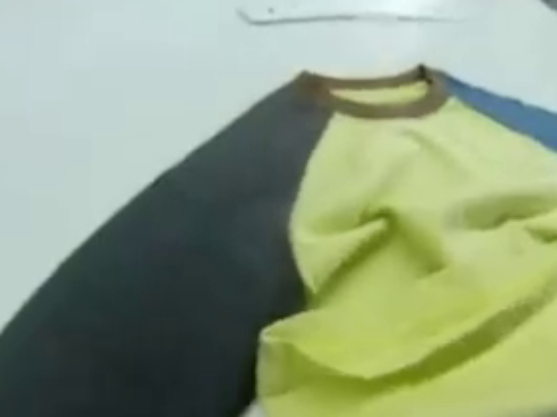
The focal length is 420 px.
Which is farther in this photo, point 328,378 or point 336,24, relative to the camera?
point 336,24

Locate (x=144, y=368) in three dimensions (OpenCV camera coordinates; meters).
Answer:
(-0.064, 0.069, 0.178)

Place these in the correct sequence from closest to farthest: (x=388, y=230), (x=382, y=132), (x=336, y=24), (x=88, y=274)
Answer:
(x=88, y=274) → (x=388, y=230) → (x=382, y=132) → (x=336, y=24)

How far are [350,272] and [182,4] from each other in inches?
15.60

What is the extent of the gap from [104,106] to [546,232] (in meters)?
0.340

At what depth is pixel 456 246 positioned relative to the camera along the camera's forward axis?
8.43 inches

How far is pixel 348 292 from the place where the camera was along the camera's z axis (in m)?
0.212

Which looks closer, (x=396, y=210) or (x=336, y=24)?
(x=396, y=210)

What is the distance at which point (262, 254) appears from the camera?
0.730 ft

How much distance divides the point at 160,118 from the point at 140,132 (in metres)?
0.020

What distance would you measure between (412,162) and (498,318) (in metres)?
0.129

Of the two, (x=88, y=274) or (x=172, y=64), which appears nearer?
(x=88, y=274)

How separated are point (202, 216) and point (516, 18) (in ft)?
2.186

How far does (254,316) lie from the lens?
197mm

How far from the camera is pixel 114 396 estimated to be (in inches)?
6.61

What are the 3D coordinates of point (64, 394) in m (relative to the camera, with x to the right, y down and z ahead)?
(-0.104, 0.078, 0.166)

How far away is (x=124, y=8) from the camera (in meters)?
0.449

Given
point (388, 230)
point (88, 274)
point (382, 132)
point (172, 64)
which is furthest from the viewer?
point (172, 64)

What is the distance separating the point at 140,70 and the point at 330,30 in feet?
0.661

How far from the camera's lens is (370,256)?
8.87 inches

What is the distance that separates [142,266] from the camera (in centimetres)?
21.4

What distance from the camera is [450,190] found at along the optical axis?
247 millimetres

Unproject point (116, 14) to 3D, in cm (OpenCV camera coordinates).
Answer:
(-19.6, -23.2, 43.7)
